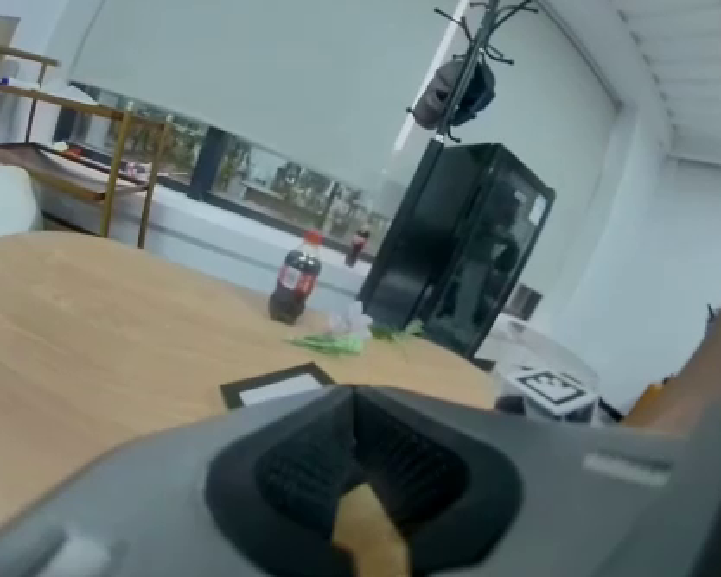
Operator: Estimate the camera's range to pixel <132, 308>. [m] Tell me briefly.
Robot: Pixel <132, 308> appears at a camera distance of 0.265 metres.
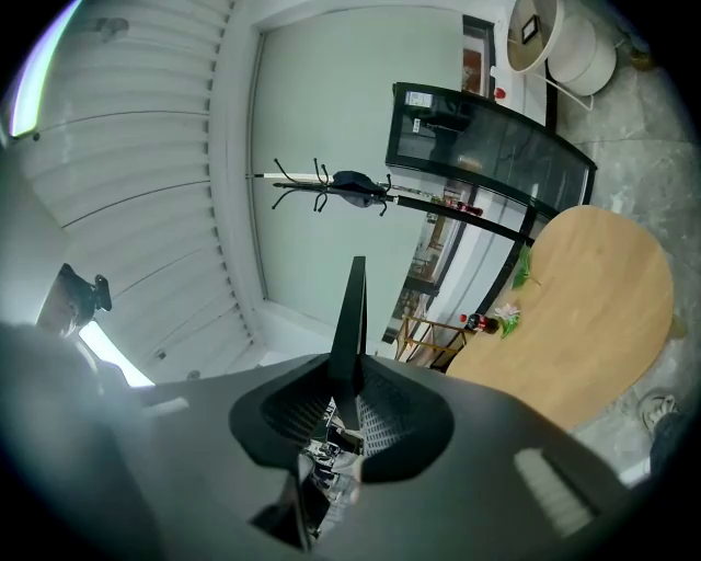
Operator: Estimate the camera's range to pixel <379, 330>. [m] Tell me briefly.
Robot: Pixel <379, 330> appears at a camera distance of 1.935 metres.
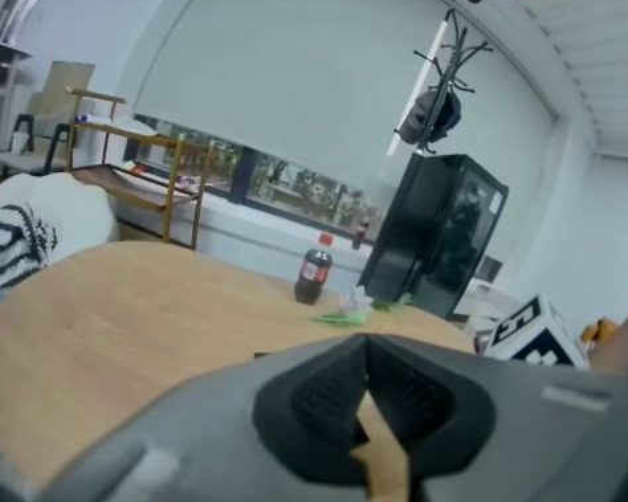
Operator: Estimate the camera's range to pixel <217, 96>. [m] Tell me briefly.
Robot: Pixel <217, 96> appears at a camera distance of 0.981 metres.
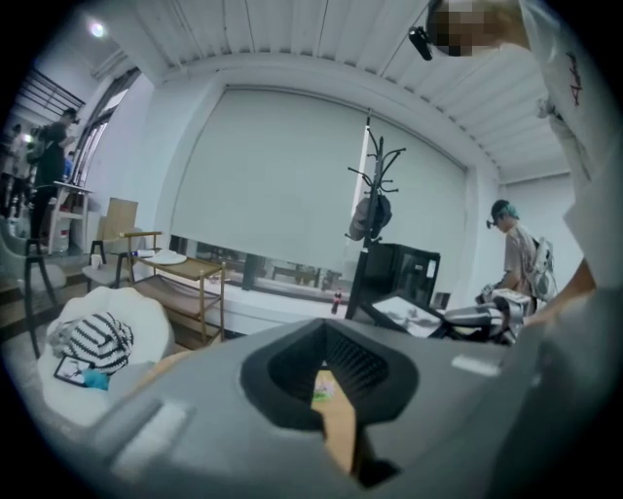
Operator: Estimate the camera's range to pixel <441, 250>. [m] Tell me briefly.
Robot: Pixel <441, 250> appears at a camera distance of 1.482 metres.
